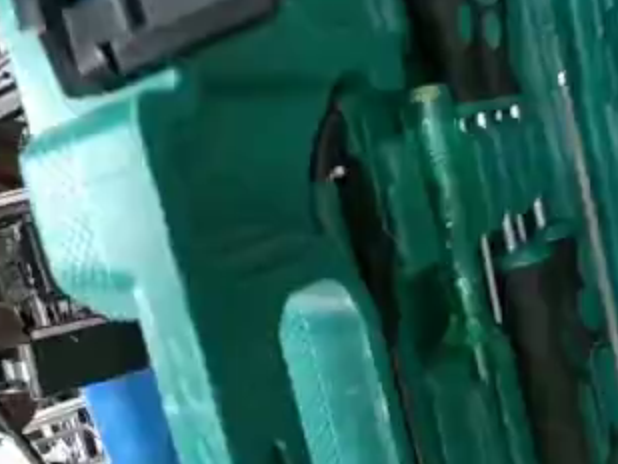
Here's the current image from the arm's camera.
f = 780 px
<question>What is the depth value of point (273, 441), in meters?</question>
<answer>about 0.122 m</answer>
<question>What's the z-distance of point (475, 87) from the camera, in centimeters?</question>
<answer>about 21.2 cm</answer>
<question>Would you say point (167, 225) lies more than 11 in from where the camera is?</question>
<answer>no</answer>
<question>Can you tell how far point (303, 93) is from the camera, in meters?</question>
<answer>about 0.147 m</answer>
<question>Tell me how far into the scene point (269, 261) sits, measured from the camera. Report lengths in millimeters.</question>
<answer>about 130 mm</answer>
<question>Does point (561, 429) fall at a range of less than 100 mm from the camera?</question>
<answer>no</answer>
